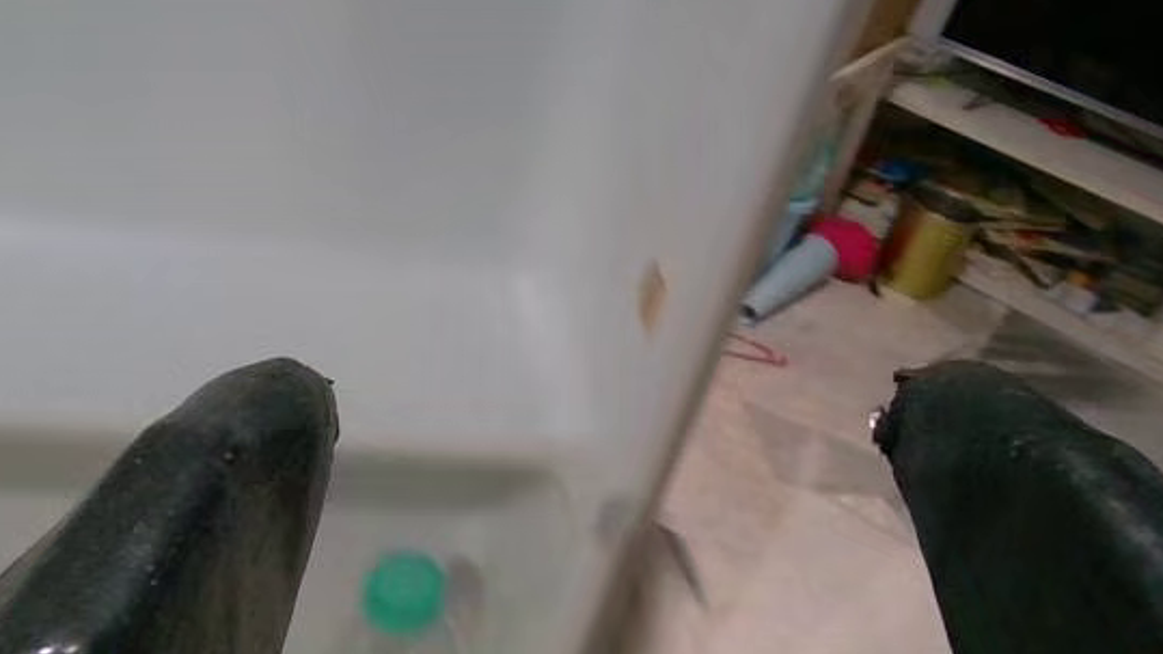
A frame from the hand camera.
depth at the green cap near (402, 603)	31 centimeters
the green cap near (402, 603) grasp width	3 centimeters
